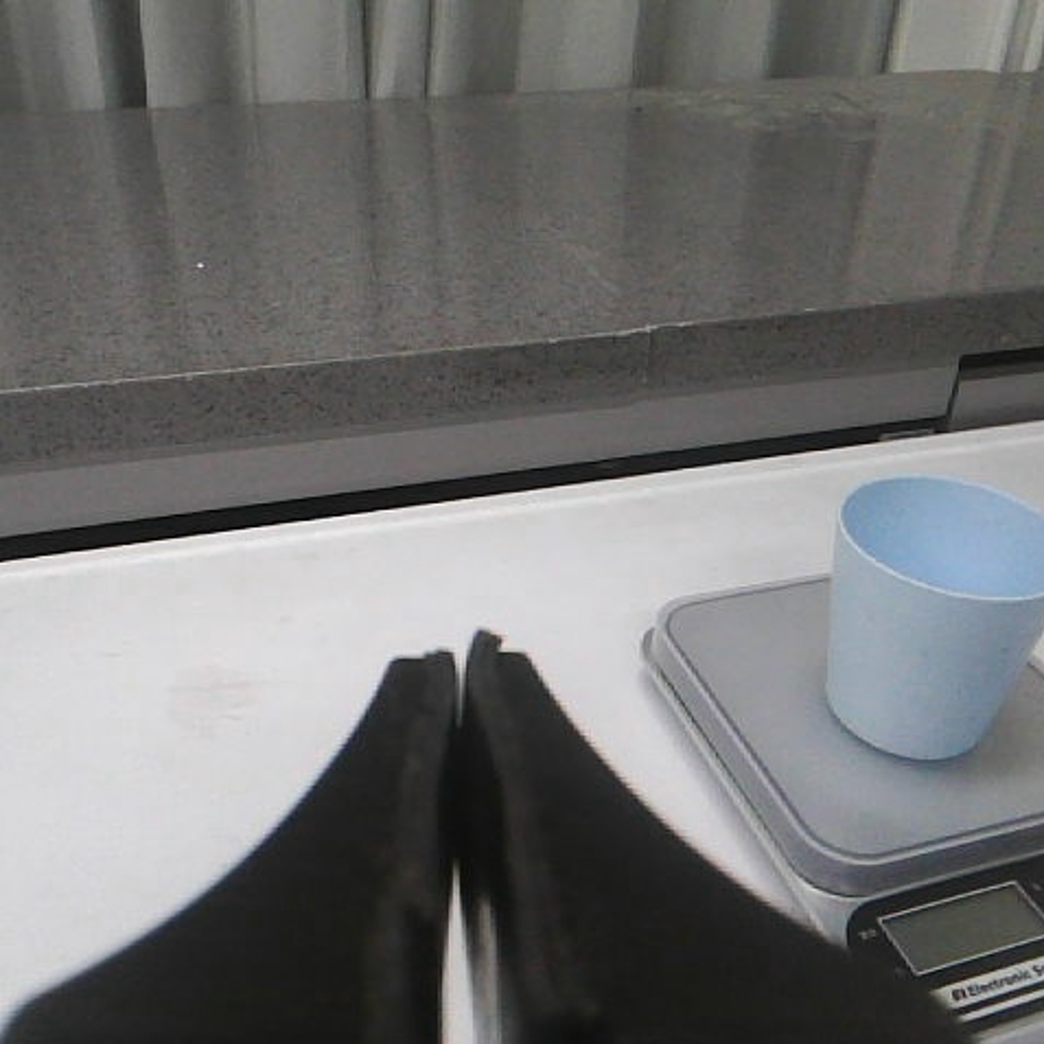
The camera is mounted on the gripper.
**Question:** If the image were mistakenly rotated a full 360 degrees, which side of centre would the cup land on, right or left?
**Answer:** right

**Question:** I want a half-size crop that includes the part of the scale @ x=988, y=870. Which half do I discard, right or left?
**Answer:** left

